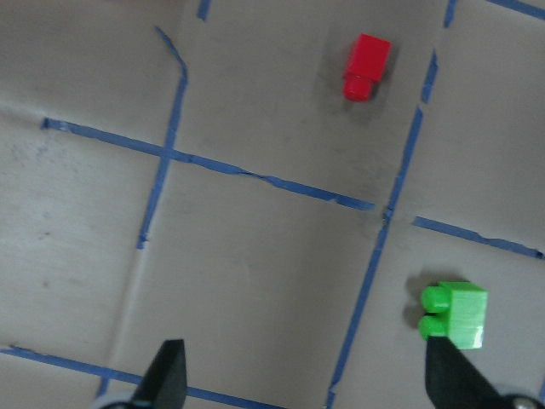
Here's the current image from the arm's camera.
I want to know how far the surface at (112, 65) is from the camera. Use millimetres.
Answer:
383
Depth to the surface at (513, 351), please. Use millimetres.
Answer:
441
Depth reading at the surface at (166, 208)? Use millimetres.
Answer:
402
depth of the surface at (343, 296)
Use millimetres.
Answer:
423
Could you estimate how far the surface at (135, 168) is from the camera? Use millimetres.
Answer:
395
